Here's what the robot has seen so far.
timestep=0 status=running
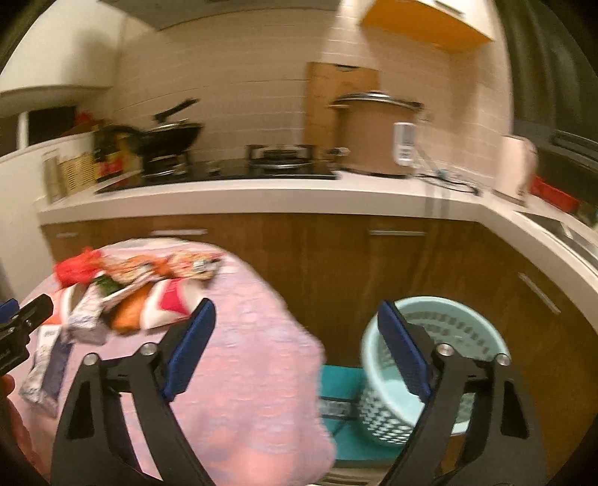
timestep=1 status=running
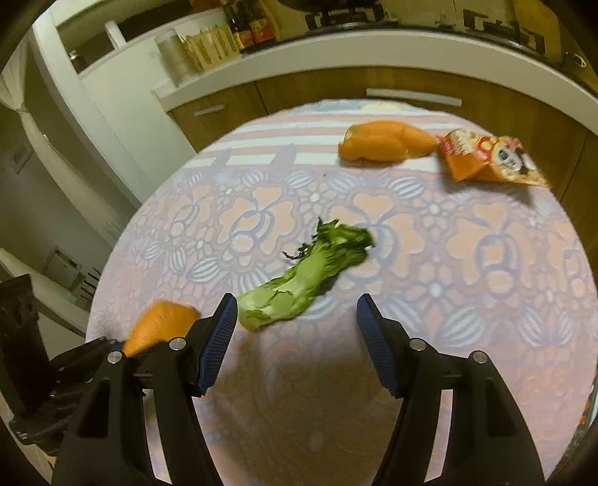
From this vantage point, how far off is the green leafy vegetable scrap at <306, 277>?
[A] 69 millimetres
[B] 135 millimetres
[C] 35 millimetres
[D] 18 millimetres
B

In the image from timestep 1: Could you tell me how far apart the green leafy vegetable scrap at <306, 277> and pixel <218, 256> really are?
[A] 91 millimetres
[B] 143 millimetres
A

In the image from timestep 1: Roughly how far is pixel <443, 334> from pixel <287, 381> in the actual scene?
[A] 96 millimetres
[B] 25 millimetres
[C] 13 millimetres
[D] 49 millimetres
A

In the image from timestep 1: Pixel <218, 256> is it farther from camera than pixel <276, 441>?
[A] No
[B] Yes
B

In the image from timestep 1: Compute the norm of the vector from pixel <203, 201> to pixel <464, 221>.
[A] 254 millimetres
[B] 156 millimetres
A

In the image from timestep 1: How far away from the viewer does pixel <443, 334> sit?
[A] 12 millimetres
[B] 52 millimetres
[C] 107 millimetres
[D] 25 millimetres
C

